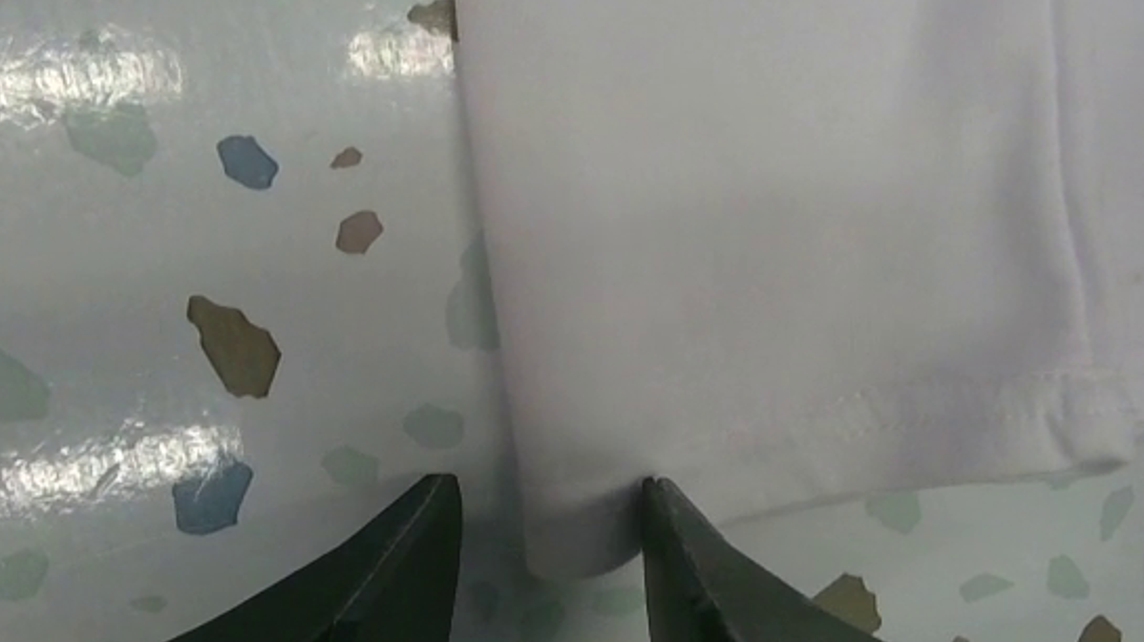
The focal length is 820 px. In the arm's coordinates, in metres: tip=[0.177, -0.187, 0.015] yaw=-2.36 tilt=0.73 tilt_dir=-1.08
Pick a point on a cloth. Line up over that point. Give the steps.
Cloth: pixel (796, 143)
Where the gripper would land: (542, 486)
Offset right in the picture ~ 0.050 m
Offset up in the picture ~ 0.065 m
Picture right, in the arm's axes = (cos(yaw), sin(yaw)) = (cos(-2.36), sin(-2.36)) = (-0.710, -0.704)
Picture up, in the arm's axes = (-sin(yaw), cos(yaw)) = (0.704, -0.710)
Move = offset right * picture right + offset up * picture up = 0.050 * (-0.710, -0.704) + 0.065 * (0.704, -0.710) = (0.010, -0.081) m
Goal = tip + move = (0.177, -0.187) + (0.010, -0.081) = (0.187, -0.268) m
Distance to move = sqrt(0.010**2 + (-0.081)**2) = 0.082 m
Lined up to begin with (within 0.02 m)? 0.082 >= 0.02, so no
